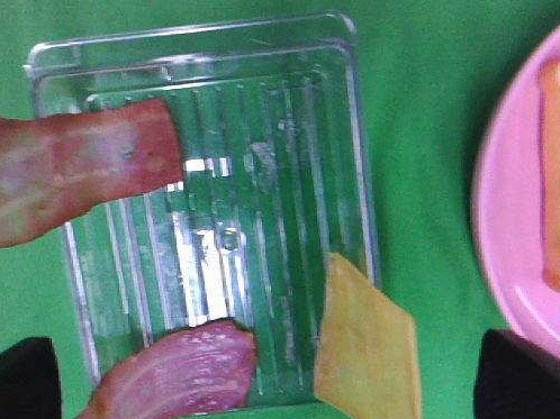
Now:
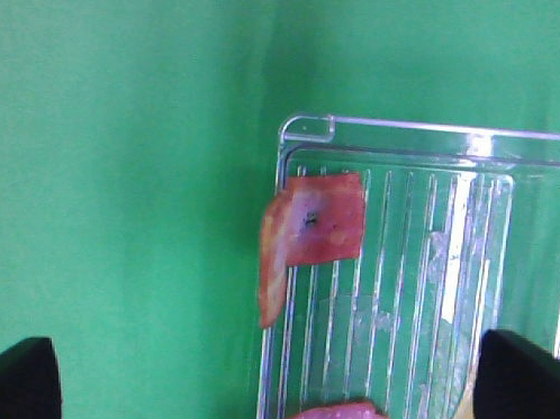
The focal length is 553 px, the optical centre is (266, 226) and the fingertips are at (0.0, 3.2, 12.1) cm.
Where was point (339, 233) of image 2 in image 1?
[155, 160]
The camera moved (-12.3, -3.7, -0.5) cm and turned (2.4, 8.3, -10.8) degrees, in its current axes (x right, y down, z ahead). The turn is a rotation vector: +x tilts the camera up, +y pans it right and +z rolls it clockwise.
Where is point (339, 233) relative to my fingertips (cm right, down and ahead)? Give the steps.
Match in image 1: (155, 160)
Lens distortion: small
With the camera's turn undone = (155, 160) rotated by (-2.4, -8.3, 10.8) degrees = (83, 153)
Shift in x = 83 - 339 = -256 px
Pixels from centre = 83 - 266 = -183 px
Depth = (focal length * move right - pixels from centre * move ahead) / shift = (553 * (-12.3) - (-183) * (-0.5)) / (-256) = (-6801.9 - 91.5) / (-256) = -6893.4 / (-256) = 26.9 cm
Right of the camera = (x - centre x) * depth / focal length = (339 - 266) * 26.9 / 553 = 3.6 cm
Down from the camera = (y - centre y) * depth / focal length = (233 - 226) * 26.9 / 553 = 0.3 cm
Offset = (right, down, depth) - fingertips = (3.6, 0.3, 26.9) - (0.0, 3.2, 12.1) = (3.6, -2.9, 14.8) cm
Between the fingers? no
